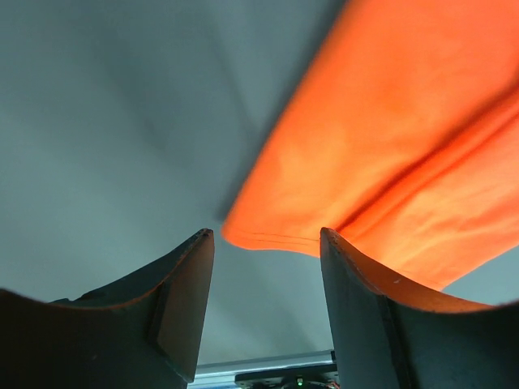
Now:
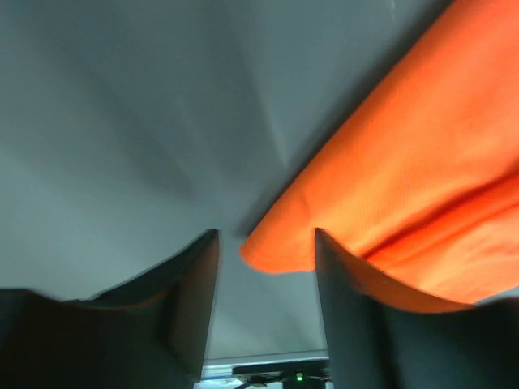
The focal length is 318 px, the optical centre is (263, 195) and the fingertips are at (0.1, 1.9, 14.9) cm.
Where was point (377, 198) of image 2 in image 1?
[332, 173]
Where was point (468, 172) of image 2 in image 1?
[399, 149]
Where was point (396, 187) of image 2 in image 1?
[345, 162]
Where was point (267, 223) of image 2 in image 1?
[241, 199]
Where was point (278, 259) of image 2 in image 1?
[254, 234]
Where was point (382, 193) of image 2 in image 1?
[335, 167]
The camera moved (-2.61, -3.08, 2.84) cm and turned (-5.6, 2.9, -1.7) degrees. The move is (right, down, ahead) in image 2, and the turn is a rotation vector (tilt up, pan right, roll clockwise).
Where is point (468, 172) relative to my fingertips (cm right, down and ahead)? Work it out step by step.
Match in image 1: (399, 149)
Lens distortion: small
With the camera's turn undone = (399, 149) rotated by (5.6, -2.9, 1.7) degrees = (384, 122)
Shift in x = 384 - 468 = -84 px
Pixels from centre = 384 - 263 = 121 px
Depth = (focal length * move right - pixels from centre * move ahead) / shift = (318 * (-2.61) - 121 * 2.84) / (-84) = (-829.98 - 343.64) / (-84) = -1173.62 / (-84) = 14.0 cm
Right of the camera = (x - centre x) * depth / focal length = (468 - 263) * 14.0 / 318 = 9.0 cm
Down from the camera = (y - centre y) * depth / focal length = (172 - 195) * 14.0 / 318 = -1.0 cm
From the fingertips = (right, down, depth) - fingertips = (9.0, -1.0, 14.0) - (0.1, 1.9, 14.9) = (8.9, -2.9, -0.9) cm
Between the fingers? no
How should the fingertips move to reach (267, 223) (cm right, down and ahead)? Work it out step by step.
Match in image 1: (241, 199)
Lens distortion: small
With the camera's turn undone = (241, 199) rotated by (5.6, -2.9, 1.7) degrees = (225, 167)
Shift in y = 167 - 223 = -56 px
Pixels from centre = 167 - 195 = -28 px
Depth = (focal length * move down - pixels from centre * move ahead) / shift = (318 * (-3.08) - (-28) * 2.84) / (-56) = (-979.44 - (-79.52)) / (-56) = -899.92 / (-56) = 16.1 cm
Right of the camera = (x - centre x) * depth / focal length = (267 - 263) * 16.1 / 318 = 0.2 cm
Down from the camera = (y - centre y) * depth / focal length = (223 - 195) * 16.1 / 318 = 1.4 cm
From the fingertips = (right, down, depth) - fingertips = (0.2, 1.4, 16.1) - (0.1, 1.9, 14.9) = (0.1, -0.5, 1.2) cm
Between the fingers? maybe
